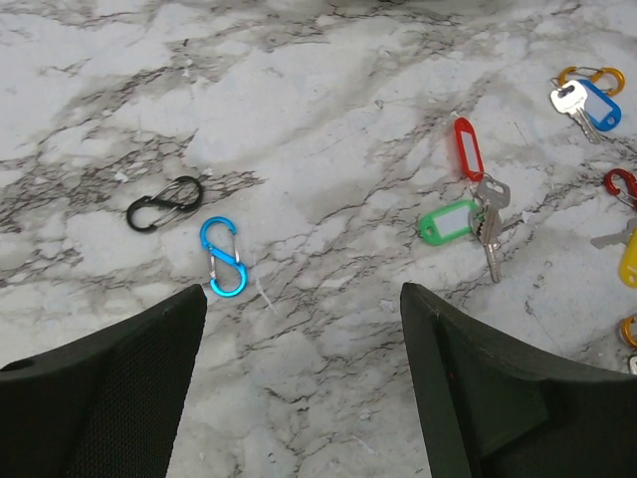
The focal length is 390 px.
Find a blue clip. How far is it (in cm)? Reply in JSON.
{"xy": [215, 253], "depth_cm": 24.3}
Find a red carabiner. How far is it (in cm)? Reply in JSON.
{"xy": [611, 186], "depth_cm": 28.6}
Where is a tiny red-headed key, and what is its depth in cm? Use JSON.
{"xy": [465, 133], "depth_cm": 28.3}
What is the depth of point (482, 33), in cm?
30.8
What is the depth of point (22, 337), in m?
0.226
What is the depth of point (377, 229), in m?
0.264
